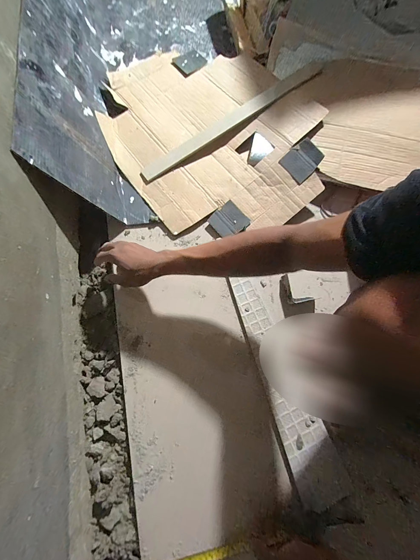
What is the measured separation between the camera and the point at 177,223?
59.5 centimetres

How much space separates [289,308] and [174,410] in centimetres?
33.7

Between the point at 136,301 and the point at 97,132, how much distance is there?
428mm

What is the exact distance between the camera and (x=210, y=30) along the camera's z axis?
2.604ft

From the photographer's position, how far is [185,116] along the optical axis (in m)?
0.678

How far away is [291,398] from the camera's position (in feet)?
1.654

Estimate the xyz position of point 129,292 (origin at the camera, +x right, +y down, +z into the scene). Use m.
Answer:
(-0.186, 0.029, 0.550)

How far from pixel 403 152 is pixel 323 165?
0.218 m

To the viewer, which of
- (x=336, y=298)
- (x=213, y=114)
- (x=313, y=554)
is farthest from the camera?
(x=213, y=114)

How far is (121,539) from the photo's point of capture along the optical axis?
43.7 centimetres

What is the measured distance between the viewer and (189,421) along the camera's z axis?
0.490 metres

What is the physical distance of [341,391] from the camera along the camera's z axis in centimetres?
49.8

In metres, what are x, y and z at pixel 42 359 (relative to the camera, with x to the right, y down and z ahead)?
(-0.249, 0.119, 0.352)

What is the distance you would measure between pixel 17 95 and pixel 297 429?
2.637 feet

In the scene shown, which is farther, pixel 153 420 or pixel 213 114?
pixel 213 114

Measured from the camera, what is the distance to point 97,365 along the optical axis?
1.675 feet

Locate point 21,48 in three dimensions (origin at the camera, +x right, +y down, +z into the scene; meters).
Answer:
(-0.345, -0.423, 0.433)

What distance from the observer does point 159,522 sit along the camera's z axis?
433 mm

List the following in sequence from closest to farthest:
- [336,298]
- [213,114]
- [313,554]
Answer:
1. [313,554]
2. [336,298]
3. [213,114]

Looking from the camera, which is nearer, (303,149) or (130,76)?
(303,149)

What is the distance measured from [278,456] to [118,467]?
0.321m

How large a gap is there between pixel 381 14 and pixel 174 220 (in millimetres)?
859

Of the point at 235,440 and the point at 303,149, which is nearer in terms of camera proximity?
the point at 235,440
